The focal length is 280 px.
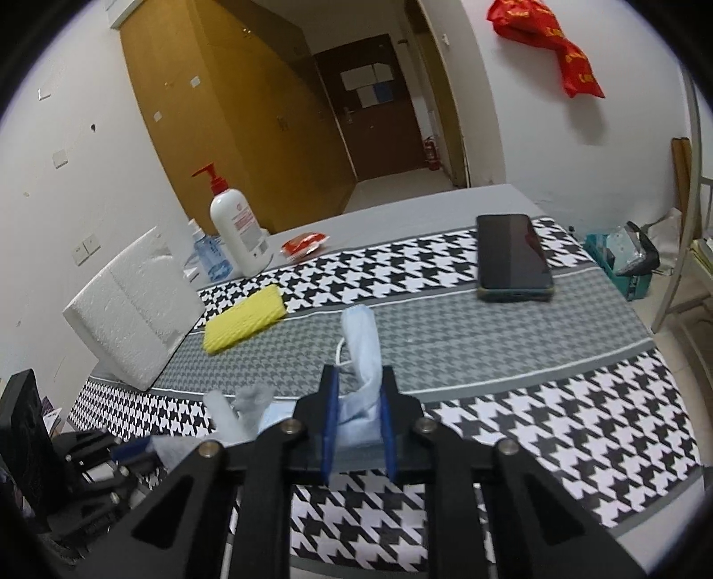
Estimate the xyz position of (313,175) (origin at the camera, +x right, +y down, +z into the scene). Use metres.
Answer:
(-0.380, -1.105, 2.168)

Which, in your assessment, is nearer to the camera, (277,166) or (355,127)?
(277,166)

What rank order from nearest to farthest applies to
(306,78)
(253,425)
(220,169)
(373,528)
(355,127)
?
(373,528) < (253,425) < (220,169) < (306,78) < (355,127)

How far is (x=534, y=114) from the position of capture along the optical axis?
0.786m

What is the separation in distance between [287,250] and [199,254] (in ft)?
0.613

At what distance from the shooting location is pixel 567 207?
1.021 meters

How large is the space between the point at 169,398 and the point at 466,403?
1.040ft

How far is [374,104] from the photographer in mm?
2895

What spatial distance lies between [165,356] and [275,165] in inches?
64.13

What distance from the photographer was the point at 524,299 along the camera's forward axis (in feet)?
0.697

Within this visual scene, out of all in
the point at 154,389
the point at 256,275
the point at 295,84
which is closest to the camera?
the point at 154,389

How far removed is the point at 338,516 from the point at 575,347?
0.677 feet

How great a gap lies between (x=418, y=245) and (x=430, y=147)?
3.437 metres

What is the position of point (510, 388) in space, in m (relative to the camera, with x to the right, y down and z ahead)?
(0.106, 0.059, 0.160)

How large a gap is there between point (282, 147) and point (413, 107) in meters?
2.252

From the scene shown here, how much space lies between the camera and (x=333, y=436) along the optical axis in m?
0.081

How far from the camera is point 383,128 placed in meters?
3.116

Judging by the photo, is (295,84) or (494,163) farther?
(295,84)

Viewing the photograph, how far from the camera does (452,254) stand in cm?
30.1

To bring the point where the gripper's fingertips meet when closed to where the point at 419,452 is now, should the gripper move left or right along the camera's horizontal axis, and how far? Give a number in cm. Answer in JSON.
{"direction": "right", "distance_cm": 1.7}

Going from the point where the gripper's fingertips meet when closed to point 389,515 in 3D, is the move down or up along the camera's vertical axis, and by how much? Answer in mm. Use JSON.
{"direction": "down", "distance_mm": 88}

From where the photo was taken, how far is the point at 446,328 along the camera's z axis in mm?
221

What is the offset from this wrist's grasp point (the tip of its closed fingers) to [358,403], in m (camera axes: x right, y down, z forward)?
(-0.001, 0.004, -0.025)

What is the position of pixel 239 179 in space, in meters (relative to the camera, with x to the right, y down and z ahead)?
(-0.658, -0.692, 1.319)

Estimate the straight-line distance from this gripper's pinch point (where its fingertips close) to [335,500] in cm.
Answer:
8.9

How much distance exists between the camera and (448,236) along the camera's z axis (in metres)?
0.335
